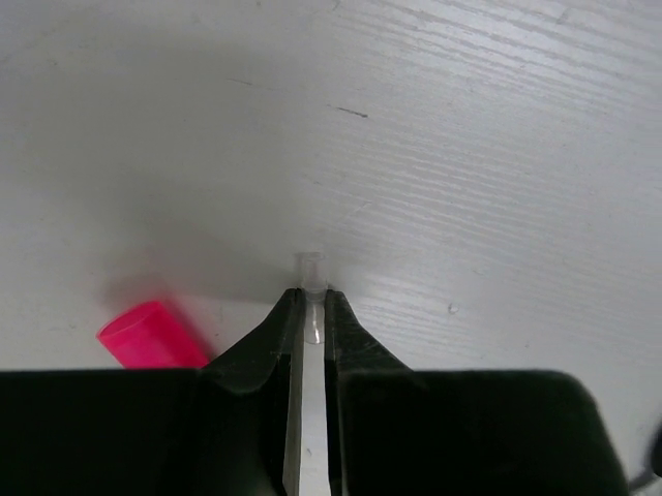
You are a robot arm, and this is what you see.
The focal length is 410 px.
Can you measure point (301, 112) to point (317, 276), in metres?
0.06 m
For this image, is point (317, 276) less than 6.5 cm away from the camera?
No
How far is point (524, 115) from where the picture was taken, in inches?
5 in
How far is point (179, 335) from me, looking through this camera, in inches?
6 in
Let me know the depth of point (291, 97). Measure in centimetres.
12 cm
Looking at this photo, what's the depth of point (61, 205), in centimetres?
13 cm
